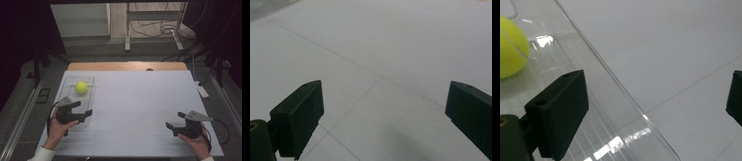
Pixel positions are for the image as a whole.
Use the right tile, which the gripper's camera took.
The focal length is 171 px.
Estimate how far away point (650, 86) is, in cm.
23.7
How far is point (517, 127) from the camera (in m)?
0.060
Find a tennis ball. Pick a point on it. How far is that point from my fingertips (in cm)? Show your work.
Where the fingertips would meet: pixel (654, 86), depth ≈ 10.8 cm
Tennis ball: pixel (501, 45), depth ≈ 16.1 cm
Ahead = object depth - fingertip depth = 16.1 - 10.8 = 5.3 cm
Right of the fingertips ≈ -14.3 cm
Down from the fingertips ≈ -4.2 cm
Distance = √(ahead² + right² + down²) = √(5.3² + (-14.3)² + (-4.2)²) = 15.8 cm
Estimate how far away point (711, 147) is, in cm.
20.4
